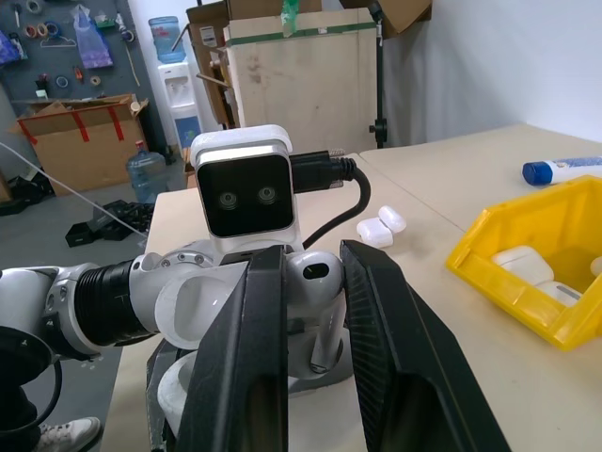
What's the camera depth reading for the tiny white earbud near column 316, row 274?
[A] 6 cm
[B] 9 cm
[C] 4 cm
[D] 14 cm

B

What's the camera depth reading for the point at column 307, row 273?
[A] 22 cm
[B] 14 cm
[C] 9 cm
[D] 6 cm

C

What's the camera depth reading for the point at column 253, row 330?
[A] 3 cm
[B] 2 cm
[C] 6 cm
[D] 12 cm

C

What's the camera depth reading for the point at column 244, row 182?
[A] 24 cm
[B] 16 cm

B

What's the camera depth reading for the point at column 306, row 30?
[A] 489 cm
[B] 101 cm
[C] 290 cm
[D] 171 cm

B

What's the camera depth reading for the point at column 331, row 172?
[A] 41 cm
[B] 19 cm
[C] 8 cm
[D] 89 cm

B

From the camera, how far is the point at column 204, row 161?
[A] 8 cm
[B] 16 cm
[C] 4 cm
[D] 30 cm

B

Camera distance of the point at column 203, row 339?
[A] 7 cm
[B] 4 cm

A

